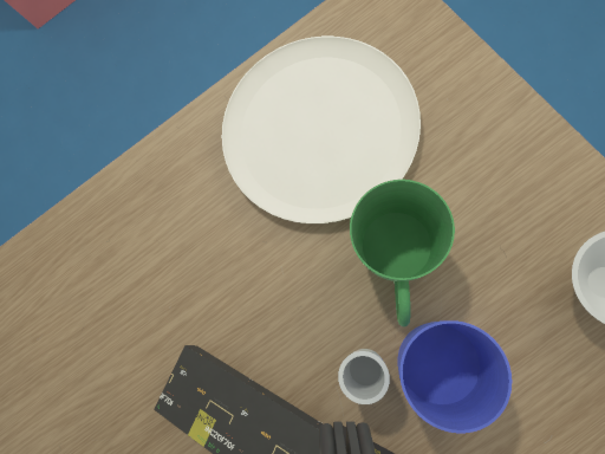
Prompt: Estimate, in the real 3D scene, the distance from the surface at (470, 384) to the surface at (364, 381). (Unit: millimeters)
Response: 100 millimeters.

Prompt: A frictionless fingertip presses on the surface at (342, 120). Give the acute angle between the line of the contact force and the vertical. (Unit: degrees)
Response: 0°.

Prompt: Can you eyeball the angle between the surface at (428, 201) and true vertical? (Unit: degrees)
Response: 4°.

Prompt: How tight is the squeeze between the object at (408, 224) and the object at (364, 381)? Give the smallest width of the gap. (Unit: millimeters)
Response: 33 millimeters.

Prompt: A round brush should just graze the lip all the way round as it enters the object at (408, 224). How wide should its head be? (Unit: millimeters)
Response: 83 millimeters.

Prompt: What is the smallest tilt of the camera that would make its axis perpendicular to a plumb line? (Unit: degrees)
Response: 75°.

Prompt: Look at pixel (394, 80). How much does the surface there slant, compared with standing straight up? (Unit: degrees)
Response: 60°.

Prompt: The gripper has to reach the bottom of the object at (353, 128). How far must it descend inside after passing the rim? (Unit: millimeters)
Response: 13 millimeters.

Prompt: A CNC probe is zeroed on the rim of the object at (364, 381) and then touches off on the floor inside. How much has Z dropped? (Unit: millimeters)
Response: 59 millimeters.

